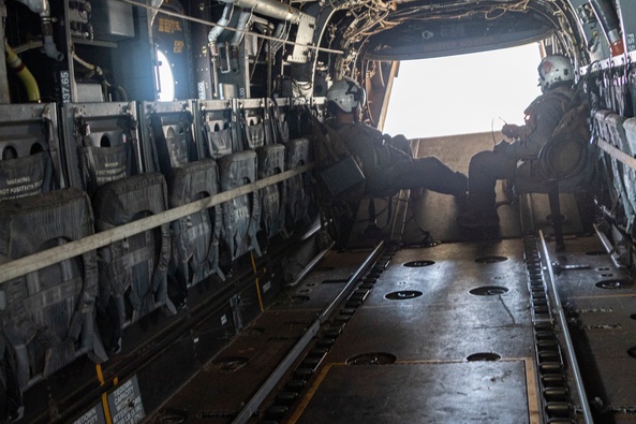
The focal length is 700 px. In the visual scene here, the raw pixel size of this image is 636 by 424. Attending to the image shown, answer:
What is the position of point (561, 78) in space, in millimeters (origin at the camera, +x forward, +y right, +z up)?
(10600, 3723, 2034)

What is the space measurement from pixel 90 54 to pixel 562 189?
581 cm

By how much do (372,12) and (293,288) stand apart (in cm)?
604

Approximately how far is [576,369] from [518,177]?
184 inches

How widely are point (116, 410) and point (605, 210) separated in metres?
6.40

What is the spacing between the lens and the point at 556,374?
488 centimetres

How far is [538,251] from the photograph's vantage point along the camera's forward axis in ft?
27.8

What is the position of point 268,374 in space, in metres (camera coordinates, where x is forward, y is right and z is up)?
(5.47, -0.38, -1.24)

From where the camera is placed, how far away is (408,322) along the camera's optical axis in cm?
644

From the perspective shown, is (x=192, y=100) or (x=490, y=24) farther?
(x=490, y=24)

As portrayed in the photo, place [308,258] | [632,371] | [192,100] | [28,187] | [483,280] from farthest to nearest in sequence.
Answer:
[308,258] > [483,280] > [192,100] > [632,371] > [28,187]

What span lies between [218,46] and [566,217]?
5.18 metres

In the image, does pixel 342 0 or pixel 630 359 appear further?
pixel 342 0

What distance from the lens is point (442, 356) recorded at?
5512 mm

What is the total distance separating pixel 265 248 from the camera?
24.9 feet

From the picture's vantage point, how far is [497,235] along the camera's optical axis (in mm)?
9603

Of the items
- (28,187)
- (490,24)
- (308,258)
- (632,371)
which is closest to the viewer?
(28,187)

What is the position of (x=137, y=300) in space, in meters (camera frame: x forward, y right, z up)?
(4.86, -1.23, -0.60)

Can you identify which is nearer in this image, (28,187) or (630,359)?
(28,187)

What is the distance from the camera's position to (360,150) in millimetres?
9778

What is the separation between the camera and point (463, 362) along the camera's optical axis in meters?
5.36

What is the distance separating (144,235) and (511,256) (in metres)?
5.19

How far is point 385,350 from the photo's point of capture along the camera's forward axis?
5769 millimetres
